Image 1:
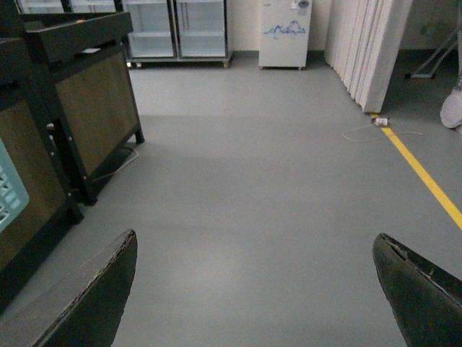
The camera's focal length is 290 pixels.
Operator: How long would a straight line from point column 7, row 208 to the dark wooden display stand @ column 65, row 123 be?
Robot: 18.0 in
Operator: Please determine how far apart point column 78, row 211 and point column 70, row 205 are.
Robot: 1.9 in
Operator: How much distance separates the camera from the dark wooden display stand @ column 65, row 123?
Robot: 42.7 in
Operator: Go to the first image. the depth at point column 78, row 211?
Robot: 46.2 in
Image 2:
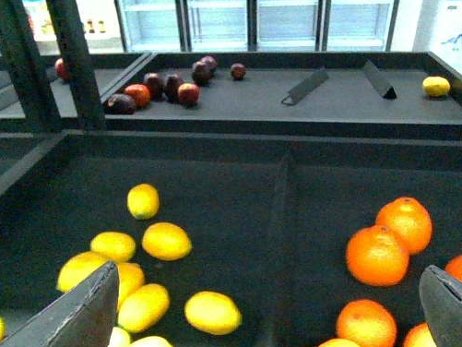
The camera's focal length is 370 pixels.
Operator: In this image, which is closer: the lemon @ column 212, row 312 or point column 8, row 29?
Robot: the lemon @ column 212, row 312
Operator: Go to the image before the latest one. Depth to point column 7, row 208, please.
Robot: 28.8 in
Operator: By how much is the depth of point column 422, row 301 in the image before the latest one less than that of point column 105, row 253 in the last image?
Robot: 21.5 in
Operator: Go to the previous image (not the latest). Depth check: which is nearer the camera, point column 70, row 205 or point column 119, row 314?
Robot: point column 119, row 314
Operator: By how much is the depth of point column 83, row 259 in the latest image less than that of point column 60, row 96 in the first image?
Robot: 18.9 in
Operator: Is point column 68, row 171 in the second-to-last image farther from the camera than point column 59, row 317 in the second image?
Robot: yes
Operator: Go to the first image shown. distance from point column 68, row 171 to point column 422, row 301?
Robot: 51.2 in
